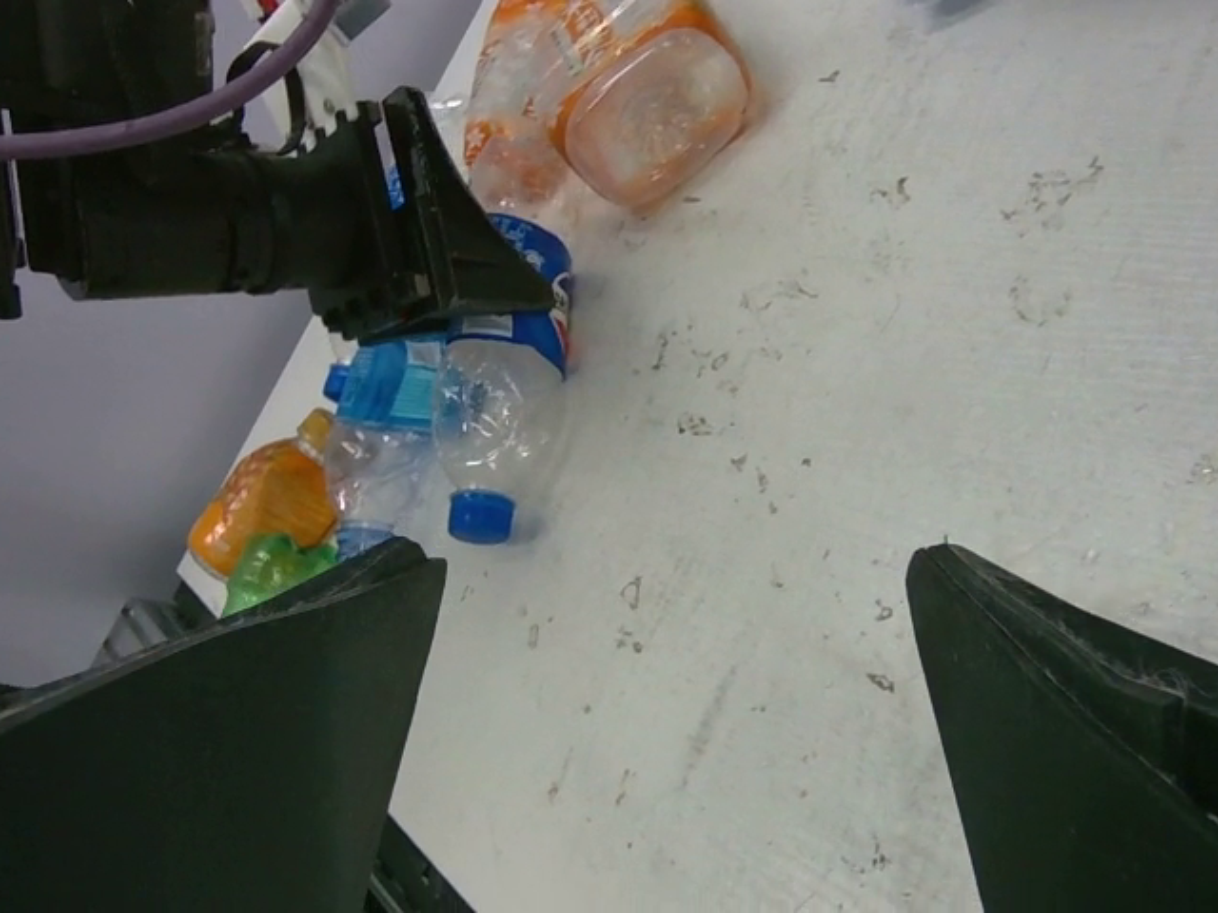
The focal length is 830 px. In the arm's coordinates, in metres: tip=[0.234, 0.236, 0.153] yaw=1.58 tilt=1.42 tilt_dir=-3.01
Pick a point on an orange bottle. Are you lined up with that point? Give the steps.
Orange bottle: pixel (271, 499)
Spot straight below the gripper: (972, 704)
Offset right in the picture ≈ -0.390 m
Offset up in the picture ≈ 0.164 m
Picture right, in the arm's axes = (cos(yaw), sin(yaw)) = (cos(1.58), sin(1.58)) = (-0.009, 1.000)
Picture up, in the arm's axes = (-sin(yaw), cos(yaw)) = (-1.000, -0.009)
Move = offset right × picture right + offset up × picture up = -0.390 × (-0.009, 1.000) + 0.164 × (-1.000, -0.009) = (-0.160, -0.391) m
Target = tip + move = (0.234, 0.236) + (-0.160, -0.391) = (0.074, -0.155) m
Length of the move = √((-0.160)² + (-0.391)²) = 0.422 m
Lined up (within 0.02 m)? 0.422 ≥ 0.02, so no
